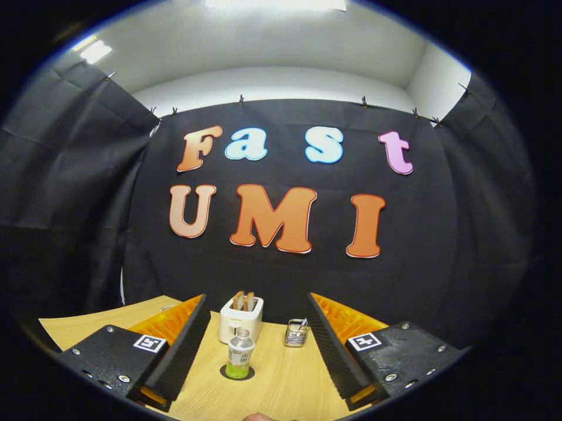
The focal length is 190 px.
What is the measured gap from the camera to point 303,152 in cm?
82.6

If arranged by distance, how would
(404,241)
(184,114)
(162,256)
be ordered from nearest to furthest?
(404,241), (162,256), (184,114)

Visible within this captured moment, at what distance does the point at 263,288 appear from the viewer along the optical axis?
717mm

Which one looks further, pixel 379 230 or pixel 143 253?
pixel 143 253

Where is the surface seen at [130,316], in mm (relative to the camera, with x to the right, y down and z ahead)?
(-528, 440, 418)

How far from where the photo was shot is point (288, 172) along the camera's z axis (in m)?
0.809

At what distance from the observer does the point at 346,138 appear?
824 millimetres

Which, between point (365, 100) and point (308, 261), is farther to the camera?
point (365, 100)

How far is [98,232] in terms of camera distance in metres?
0.699

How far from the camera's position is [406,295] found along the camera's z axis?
0.618 meters

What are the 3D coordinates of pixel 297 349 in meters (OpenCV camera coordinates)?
(0.067, 0.486, 0.438)

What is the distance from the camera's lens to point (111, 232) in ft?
2.579

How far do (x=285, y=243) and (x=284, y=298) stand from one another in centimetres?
26.0

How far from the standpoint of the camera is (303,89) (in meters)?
1.053

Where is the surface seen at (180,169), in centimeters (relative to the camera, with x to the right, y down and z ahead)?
(-54.7, -26.8, 92.9)

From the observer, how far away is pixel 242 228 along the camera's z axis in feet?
2.548

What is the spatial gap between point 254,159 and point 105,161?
2.943 feet

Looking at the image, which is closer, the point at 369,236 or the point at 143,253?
the point at 369,236

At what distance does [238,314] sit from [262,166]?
2.241ft

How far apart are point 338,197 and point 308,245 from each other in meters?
0.250

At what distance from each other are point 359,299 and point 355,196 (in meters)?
0.477

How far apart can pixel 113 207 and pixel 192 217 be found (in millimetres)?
568

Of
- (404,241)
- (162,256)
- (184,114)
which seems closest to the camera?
(404,241)
